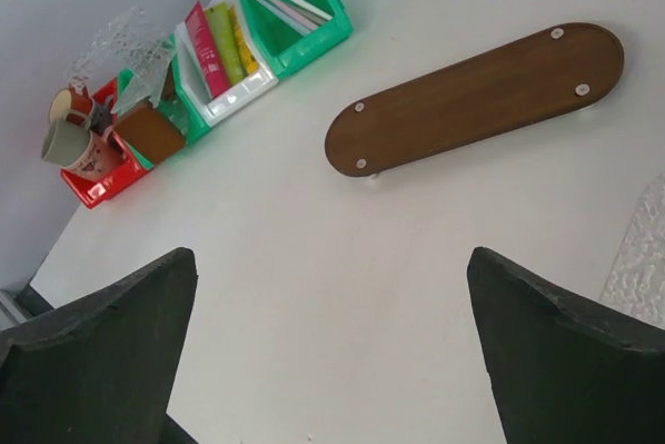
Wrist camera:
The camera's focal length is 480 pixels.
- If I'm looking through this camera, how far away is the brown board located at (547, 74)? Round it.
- Looks like 45 cm.
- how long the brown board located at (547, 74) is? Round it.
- Roughly 31 cm at its longest.
